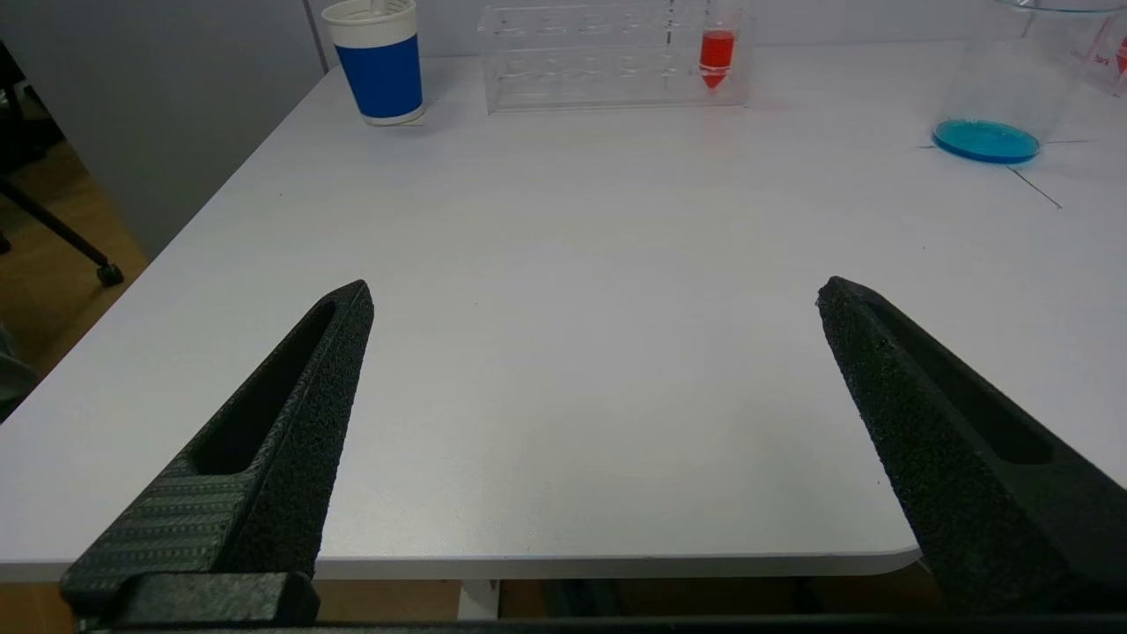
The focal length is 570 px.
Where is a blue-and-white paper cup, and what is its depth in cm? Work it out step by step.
Position in the image: (373, 36)
Opposite edges: (342, 64), (419, 58)
Size in the image = √((419 − 342)² + (64 − 58)²) = 77 px
Actual size ≈ 6.6 cm
Distance = focal length × actual size / size in the image = 570 × 6.6 / 77 = 48.9 cm
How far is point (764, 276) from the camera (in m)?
0.33
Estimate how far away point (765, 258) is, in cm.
33.9
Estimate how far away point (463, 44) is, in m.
0.66
